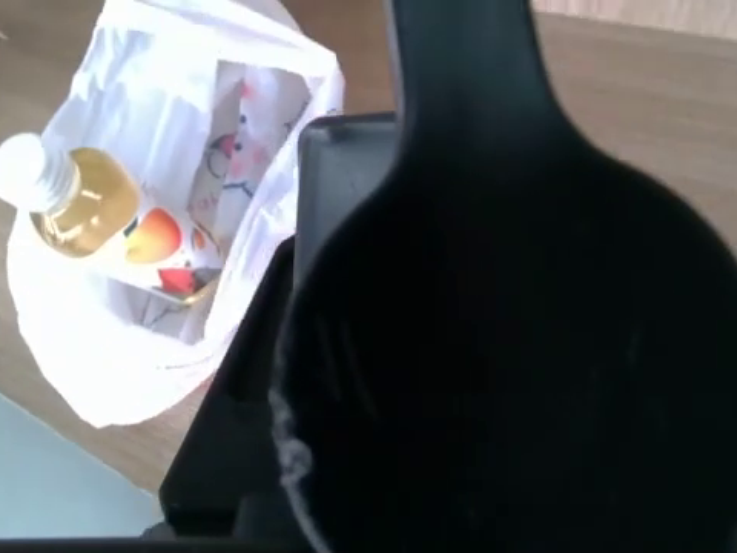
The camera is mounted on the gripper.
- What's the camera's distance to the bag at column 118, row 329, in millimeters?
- 345 mm
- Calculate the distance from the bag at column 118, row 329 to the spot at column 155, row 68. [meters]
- 0.212 m
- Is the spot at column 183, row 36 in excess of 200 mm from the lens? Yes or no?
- yes
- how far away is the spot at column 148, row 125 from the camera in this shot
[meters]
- 0.423 m
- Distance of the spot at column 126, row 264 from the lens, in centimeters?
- 31.4 cm
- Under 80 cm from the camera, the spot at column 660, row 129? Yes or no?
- yes
